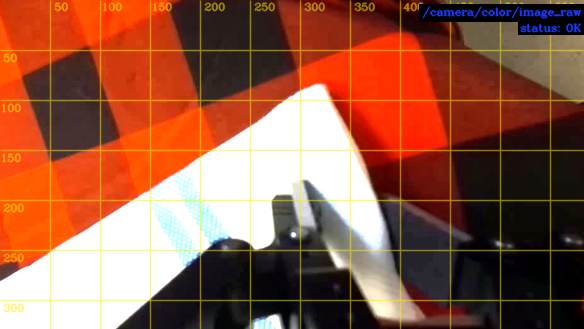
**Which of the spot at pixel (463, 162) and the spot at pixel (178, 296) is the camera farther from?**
The spot at pixel (463, 162) lies farther out.

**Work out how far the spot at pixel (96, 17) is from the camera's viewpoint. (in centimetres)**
Approximately 18.8 cm.

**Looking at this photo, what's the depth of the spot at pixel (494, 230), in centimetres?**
Approximately 16.2 cm.

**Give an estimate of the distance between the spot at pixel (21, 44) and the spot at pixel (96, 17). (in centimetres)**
About 4.3 cm, straight-line.

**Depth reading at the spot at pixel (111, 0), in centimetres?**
Close to 18.5 cm.

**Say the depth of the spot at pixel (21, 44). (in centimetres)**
Looks like 20.0 cm.

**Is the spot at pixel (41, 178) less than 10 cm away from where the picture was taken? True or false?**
false

